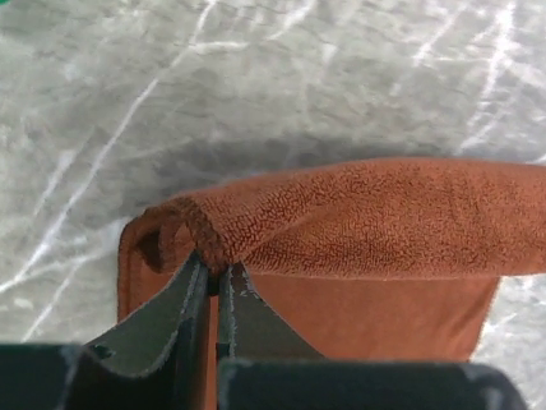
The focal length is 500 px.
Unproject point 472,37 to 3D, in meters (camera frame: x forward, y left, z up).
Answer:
(0.312, -0.121, 0.102)

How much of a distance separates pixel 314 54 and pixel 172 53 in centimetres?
7.7

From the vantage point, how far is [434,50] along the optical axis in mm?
300

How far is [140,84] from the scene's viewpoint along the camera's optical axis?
0.726ft

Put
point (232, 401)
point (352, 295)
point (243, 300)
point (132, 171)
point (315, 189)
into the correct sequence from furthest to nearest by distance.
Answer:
point (352, 295) > point (132, 171) > point (315, 189) > point (243, 300) > point (232, 401)

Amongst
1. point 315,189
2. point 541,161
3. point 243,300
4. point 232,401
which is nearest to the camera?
point 232,401

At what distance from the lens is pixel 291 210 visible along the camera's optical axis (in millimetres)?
155

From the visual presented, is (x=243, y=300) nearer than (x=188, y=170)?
Yes

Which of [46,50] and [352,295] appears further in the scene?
[352,295]

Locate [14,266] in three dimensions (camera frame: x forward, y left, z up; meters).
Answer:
(0.221, 0.119, -0.028)

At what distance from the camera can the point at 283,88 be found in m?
0.258

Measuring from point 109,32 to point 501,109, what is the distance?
26.5 cm

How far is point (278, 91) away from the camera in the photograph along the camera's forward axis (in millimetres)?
258

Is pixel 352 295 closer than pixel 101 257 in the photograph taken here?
No

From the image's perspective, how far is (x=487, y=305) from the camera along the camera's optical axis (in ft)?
1.359

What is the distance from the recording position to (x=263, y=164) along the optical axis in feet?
0.881

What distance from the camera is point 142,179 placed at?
0.237 metres

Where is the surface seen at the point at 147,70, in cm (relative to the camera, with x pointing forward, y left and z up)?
(22.1, 5.7, 6.0)

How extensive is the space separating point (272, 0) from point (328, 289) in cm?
16.7

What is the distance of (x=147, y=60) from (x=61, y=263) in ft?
0.339

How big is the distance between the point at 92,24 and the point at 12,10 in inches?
1.22

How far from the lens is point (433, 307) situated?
1.237 ft

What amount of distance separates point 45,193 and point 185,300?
0.145m
